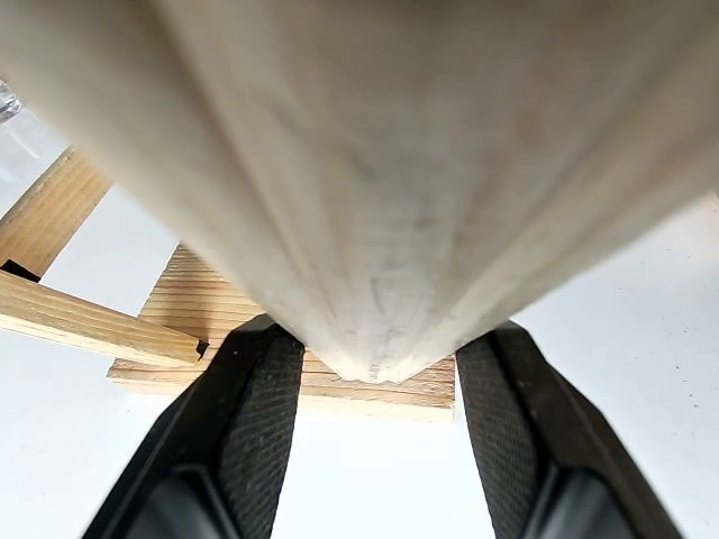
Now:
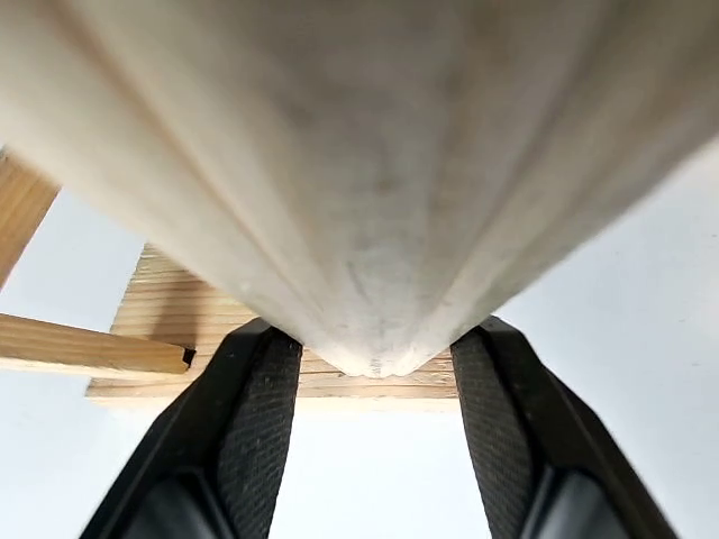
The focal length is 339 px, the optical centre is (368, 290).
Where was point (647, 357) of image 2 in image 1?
[594, 277]
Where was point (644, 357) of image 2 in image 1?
[592, 278]
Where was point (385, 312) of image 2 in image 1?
moved
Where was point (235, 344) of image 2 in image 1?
on the gripper
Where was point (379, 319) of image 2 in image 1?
moved
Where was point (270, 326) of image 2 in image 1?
on the gripper
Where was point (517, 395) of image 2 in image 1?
on the gripper
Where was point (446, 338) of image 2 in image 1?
on the gripper
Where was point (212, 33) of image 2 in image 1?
out of view
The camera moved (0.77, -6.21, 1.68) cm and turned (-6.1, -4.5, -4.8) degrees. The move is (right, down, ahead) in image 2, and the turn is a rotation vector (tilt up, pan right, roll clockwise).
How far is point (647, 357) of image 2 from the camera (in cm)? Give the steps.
Same point in image 1: (594, 277)
Lens distortion: small
Corrected for the turn = (594, 277) rotated by (6.1, 4.5, 4.8) degrees = (638, 260)
Disparity in y = 260 − 357 = -97 px
Pixels from centre = 260 − 290 = -30 px
Depth = (focal length × move down − pixels from centre × move ahead) ÷ disparity = (339 × (-6.21) − (-30) × 1.68) ÷ (-97) = (-2105.19 − (-50.4)) ÷ (-97) = -2054.79 ÷ (-97) = 21.2 cm
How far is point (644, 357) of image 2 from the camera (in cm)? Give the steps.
Same point in image 1: (592, 278)
Lens distortion: small
Corrected for the turn = (592, 278) rotated by (6.1, 4.5, 4.8) degrees = (636, 261)
Disparity in y = 261 − 357 = -96 px
Pixels from centre = 261 − 290 = -29 px
Depth = (focal length × move down − pixels from centre × move ahead) ÷ disparity = (339 × (-6.21) − (-29) × 1.68) ÷ (-96) = (-2105.19 − (-48.72)) ÷ (-96) = -2056.47 ÷ (-96) = 21.4 cm
